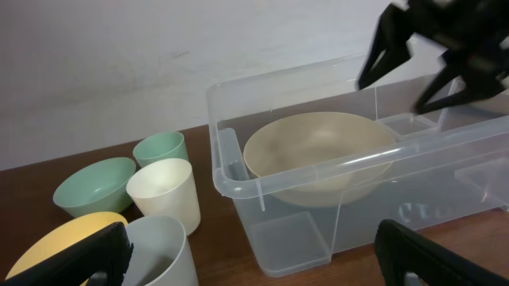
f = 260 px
The gap between the jaw tips and the green bowl seen at (x=91, y=193) is about 44.2cm.
The remaining forward travel before the fingers are even with the container seen at (x=444, y=179) is 12.4cm.
Measured sideways from the fingers, the position of the container seen at (x=444, y=179) is 17.2cm to the right.
The z-distance from the camera to the yellow bowl seen at (x=76, y=229) is 31.4cm.
The side-to-side move that centers the gripper on the yellow bowl seen at (x=76, y=229) is 21.9cm to the left.
